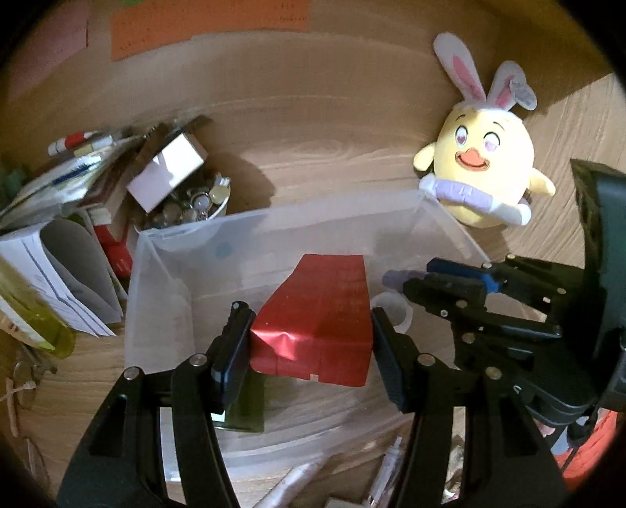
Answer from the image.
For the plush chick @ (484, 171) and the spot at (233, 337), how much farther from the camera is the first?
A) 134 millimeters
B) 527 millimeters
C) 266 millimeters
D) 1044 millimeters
A)
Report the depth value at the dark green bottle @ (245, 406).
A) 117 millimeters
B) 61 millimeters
A)
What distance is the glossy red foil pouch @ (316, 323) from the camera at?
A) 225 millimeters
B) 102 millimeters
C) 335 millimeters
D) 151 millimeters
B)
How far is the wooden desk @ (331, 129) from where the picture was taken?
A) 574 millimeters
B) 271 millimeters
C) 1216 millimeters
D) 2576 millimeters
B)
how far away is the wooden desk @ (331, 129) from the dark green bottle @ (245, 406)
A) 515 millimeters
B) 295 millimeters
B)
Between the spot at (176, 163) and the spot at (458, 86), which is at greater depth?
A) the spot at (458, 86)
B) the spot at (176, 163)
A)
